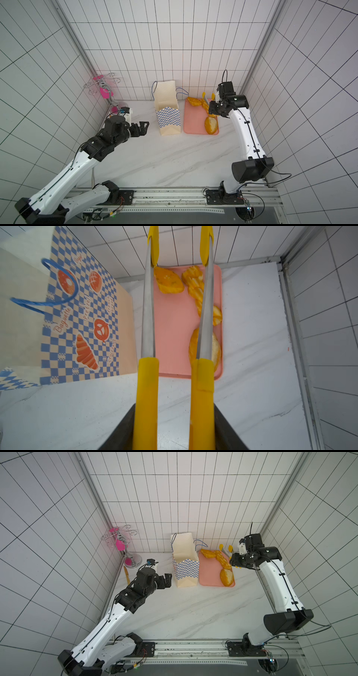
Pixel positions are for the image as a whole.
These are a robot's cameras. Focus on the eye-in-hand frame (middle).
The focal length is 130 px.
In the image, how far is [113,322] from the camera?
1.192 feet

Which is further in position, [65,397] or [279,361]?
[65,397]

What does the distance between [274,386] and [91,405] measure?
596mm

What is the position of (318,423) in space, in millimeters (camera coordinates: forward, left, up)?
(352, -407, -225)

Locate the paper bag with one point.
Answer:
(77, 322)

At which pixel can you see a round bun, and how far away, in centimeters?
(217, 348), 35.2 centimeters

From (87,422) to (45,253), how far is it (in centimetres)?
47.2

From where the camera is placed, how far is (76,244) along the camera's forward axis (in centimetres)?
28.0

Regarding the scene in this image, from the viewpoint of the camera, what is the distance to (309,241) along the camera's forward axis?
36.3cm

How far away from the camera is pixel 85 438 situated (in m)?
0.427

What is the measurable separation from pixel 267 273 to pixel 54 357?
0.609m

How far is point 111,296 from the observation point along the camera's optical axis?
0.379 metres

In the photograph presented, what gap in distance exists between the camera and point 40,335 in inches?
7.58

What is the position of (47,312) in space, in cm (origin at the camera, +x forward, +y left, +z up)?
(20.5, 20.8, 4.0)

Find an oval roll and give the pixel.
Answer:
(168, 281)

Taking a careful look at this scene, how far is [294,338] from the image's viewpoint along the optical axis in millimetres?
386

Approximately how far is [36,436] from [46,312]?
0.544 meters

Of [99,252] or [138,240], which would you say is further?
[99,252]

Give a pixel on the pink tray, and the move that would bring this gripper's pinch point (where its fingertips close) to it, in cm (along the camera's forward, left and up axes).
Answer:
(173, 322), offset (35.0, 0.0, 10.1)

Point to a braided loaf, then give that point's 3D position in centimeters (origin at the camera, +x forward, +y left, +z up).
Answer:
(195, 284), at (43.1, -7.4, 17.3)

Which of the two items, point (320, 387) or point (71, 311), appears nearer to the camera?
point (71, 311)

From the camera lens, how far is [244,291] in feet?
1.405
